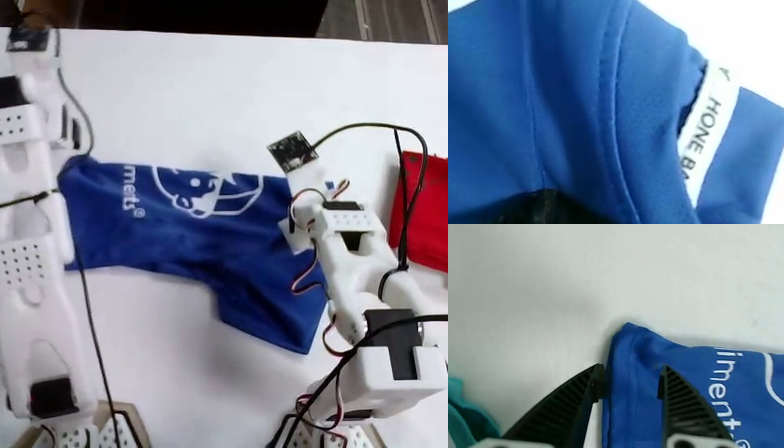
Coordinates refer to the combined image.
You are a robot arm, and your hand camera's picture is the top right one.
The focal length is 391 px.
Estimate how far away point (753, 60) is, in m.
0.120
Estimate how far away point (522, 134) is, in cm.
11.8
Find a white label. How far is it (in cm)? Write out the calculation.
Location: (706, 131)
Edge pixels: (684, 178), (727, 69)
Span in pixels = √((727 - 684)² + (178 - 69)²) = 117 px
Actual span ≈ 3.3 cm
Depth = focal length × actual span / span in pixels = 391 × 3.3 / 117 = 11.0 cm
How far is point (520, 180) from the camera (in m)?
0.123
